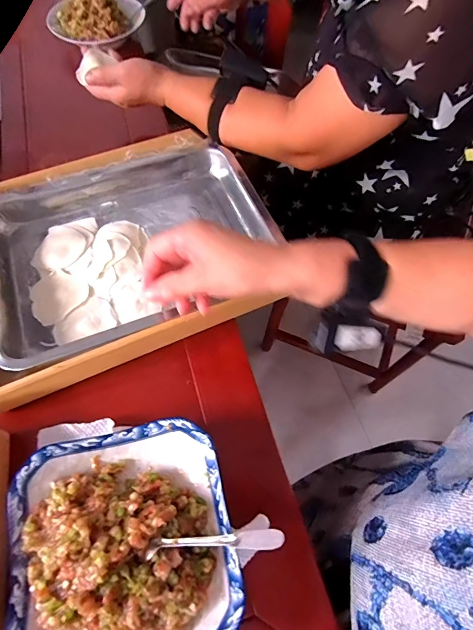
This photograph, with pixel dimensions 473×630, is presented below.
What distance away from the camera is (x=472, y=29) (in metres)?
0.36

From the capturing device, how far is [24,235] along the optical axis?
18.96 inches

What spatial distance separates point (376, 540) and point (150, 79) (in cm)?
58.8

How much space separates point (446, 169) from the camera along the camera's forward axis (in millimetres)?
572

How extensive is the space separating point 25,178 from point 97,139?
151mm

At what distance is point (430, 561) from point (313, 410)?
93.8 cm

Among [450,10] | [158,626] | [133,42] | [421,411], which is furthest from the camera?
[421,411]

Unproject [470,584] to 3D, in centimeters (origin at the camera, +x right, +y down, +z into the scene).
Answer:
(12.3, 14.2, 18.1)

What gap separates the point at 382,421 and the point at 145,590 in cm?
96.4

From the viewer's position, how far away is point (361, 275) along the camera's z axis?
0.30 meters

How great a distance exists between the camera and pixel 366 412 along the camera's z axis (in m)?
1.08

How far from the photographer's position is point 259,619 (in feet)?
0.95

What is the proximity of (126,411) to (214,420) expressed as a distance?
96mm

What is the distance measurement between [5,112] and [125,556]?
71.1cm

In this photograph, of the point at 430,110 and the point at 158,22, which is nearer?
the point at 430,110

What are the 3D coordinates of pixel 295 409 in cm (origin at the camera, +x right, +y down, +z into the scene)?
(19.0, 30.6, 112.6)

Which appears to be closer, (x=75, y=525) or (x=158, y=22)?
(x=75, y=525)

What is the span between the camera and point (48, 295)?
431 millimetres

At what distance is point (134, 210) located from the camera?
0.51m

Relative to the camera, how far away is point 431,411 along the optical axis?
40.03 inches

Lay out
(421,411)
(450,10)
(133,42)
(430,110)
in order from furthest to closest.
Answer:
(421,411)
(133,42)
(430,110)
(450,10)

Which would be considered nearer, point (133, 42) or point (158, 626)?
point (158, 626)

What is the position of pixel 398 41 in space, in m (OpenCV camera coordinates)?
(0.162, -0.274, 0.376)
